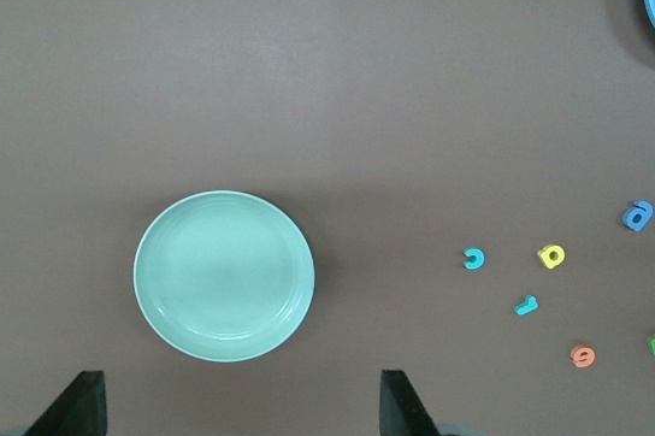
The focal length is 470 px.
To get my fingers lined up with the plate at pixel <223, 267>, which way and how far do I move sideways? Around 47 millimetres to the left.
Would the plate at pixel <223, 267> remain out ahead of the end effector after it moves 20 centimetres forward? yes
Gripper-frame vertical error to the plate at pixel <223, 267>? Move the gripper 42 millimetres down.
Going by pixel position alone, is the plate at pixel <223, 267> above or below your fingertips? In the frame, the plate at pixel <223, 267> is above the fingertips.
